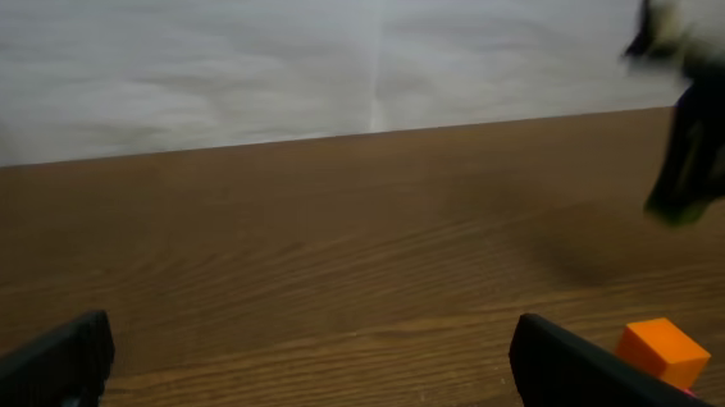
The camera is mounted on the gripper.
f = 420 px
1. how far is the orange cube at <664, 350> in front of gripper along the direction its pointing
about 9.7 cm
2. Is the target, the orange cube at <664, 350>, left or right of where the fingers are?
right
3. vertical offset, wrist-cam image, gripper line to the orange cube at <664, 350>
down by 10.0 cm
